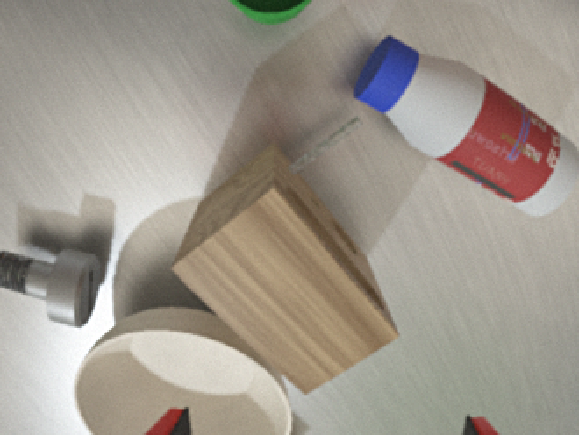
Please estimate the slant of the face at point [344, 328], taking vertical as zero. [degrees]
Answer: 90°
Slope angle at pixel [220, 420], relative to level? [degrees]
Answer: 47°
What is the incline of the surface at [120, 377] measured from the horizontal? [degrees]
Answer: 49°
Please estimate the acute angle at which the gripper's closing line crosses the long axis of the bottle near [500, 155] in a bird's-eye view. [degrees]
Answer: 27°
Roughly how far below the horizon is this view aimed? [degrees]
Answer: 68°
